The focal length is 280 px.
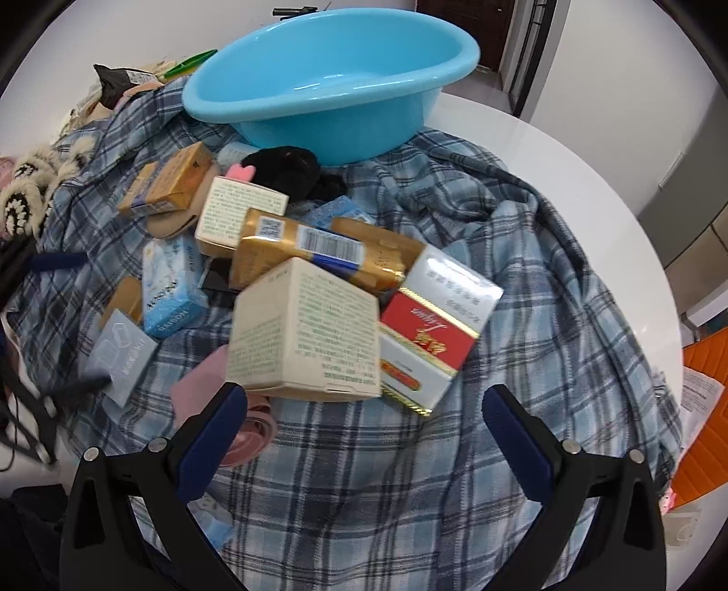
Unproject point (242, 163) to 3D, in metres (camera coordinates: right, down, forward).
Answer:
(-0.090, -0.106, 0.176)

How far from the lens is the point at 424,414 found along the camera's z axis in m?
0.149

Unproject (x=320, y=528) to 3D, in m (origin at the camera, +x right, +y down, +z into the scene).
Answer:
(-0.027, 0.140, 0.133)

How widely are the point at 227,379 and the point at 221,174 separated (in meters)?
0.159

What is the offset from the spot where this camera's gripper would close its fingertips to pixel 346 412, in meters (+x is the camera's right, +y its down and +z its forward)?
(-0.011, 0.031, 0.038)

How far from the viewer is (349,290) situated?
13.8cm

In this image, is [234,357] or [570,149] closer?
[234,357]

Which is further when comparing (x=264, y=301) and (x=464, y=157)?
(x=464, y=157)

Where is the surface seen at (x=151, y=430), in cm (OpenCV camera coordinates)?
(-15.6, 9.3, 14.7)

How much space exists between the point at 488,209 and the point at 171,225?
248 mm

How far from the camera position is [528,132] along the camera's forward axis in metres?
0.340

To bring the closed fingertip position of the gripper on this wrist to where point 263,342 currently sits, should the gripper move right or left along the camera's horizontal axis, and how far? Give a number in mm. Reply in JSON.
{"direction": "left", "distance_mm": 43}

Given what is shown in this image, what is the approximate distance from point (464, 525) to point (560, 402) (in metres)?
0.106

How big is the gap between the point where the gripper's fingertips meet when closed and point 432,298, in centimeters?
6.3

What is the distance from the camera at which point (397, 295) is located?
0.161m

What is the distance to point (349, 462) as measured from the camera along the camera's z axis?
15.3 centimetres

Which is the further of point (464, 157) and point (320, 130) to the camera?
point (464, 157)

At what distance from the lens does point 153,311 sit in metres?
0.166

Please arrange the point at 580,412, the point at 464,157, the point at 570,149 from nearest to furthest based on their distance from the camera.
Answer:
1. the point at 580,412
2. the point at 464,157
3. the point at 570,149

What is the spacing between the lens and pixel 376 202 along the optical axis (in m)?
0.229

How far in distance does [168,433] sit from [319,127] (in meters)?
0.259

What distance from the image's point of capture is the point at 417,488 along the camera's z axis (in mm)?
136

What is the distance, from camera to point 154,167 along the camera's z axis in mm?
167

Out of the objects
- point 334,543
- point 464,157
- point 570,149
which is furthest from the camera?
point 570,149

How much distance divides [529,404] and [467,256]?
0.112m

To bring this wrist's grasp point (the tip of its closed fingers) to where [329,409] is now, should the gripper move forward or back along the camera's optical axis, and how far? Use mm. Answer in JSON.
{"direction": "forward", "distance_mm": 39}

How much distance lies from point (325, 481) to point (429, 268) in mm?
146
